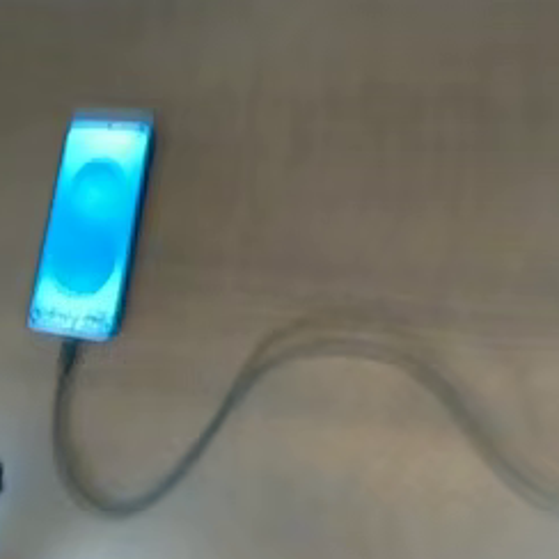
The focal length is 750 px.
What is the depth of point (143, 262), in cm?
54.2
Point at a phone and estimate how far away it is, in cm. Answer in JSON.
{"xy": [88, 243], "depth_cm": 54.7}
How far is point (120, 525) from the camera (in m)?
0.500
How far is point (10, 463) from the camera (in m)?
0.531
